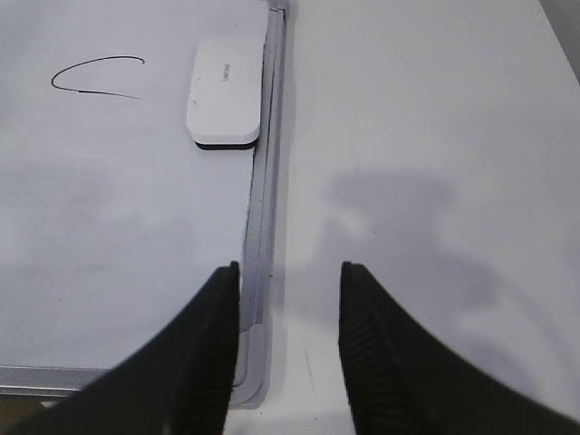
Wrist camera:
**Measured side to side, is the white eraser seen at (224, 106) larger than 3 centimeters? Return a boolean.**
true

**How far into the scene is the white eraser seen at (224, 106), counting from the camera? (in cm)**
37.4 centimeters

